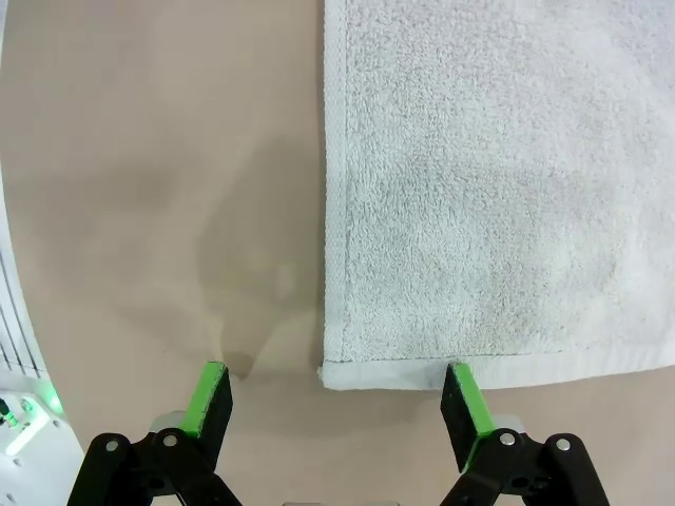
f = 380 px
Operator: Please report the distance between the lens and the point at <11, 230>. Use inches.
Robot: About 5.0 inches
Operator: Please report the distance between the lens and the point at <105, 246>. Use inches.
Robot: About 5.1 inches
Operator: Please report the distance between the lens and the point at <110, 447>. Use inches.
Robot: About 3.0 inches
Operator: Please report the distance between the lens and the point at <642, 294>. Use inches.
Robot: About 5.2 inches
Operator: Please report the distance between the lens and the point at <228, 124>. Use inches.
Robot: About 4.5 inches
